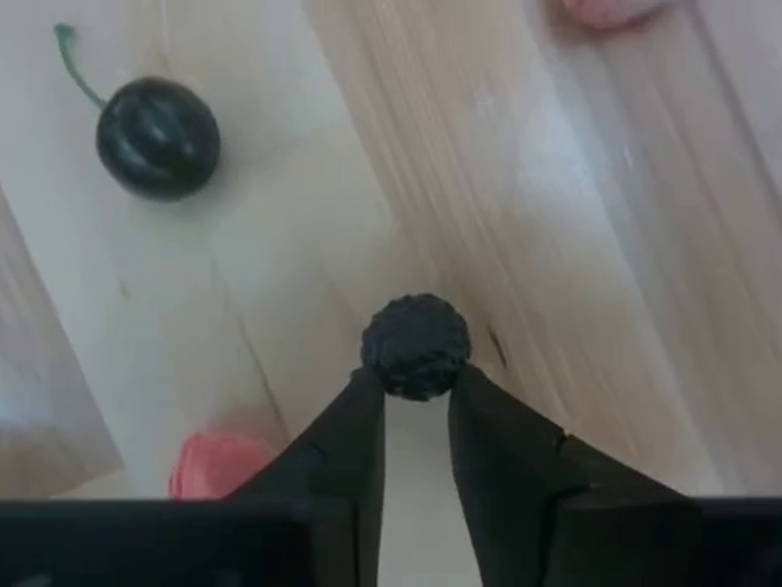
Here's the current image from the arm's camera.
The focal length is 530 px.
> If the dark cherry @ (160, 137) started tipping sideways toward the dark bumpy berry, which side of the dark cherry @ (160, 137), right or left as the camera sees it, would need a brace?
right
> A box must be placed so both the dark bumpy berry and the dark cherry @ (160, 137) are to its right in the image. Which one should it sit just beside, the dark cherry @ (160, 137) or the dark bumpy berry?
the dark cherry
